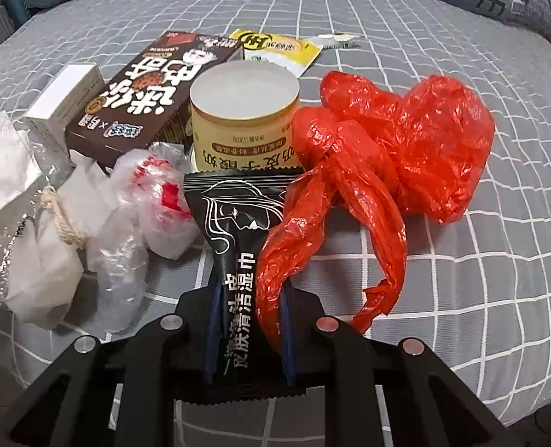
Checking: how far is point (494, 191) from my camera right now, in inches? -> 8.0 in
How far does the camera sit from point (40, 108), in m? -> 0.153 m
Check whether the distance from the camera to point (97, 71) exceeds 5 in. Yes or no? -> Yes
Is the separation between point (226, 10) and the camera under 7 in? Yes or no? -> No
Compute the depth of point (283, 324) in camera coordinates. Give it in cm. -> 8.6 cm
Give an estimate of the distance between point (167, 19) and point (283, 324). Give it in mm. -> 499 mm
